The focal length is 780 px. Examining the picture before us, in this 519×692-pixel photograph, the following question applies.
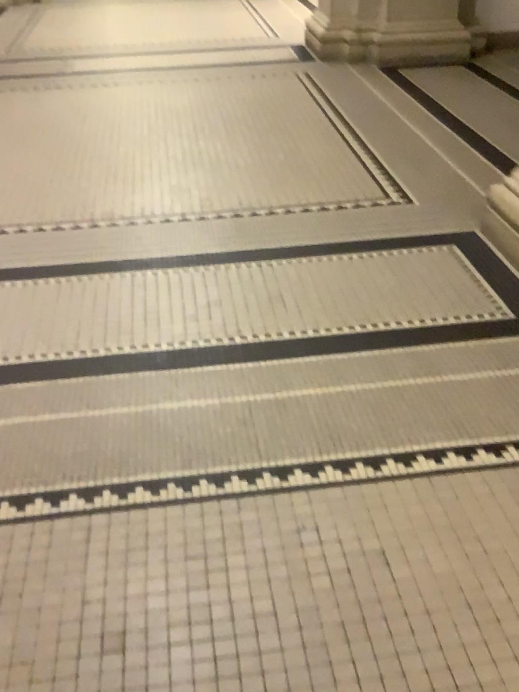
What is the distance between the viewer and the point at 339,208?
136 inches

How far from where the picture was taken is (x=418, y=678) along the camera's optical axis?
4.73 feet

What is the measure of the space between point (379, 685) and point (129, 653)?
481 millimetres

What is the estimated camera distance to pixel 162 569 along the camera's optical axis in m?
1.69

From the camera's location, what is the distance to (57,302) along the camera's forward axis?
9.08 ft

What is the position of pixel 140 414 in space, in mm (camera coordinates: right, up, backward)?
(-335, -193, -2183)

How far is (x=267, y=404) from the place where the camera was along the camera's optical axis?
220 cm

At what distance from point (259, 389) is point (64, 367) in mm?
622

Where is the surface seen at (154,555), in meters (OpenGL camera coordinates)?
(-0.23, -0.46, -1.72)

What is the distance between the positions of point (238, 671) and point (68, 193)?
276cm

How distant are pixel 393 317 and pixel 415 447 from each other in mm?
692

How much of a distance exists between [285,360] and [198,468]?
552 mm

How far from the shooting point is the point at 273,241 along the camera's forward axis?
317 centimetres

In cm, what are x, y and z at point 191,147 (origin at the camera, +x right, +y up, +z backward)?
(-38, 110, -429)

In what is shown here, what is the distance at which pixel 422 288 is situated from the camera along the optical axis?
278cm

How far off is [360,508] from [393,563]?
0.18m

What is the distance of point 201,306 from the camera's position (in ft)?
8.84

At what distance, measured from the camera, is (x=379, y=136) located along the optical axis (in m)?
4.37
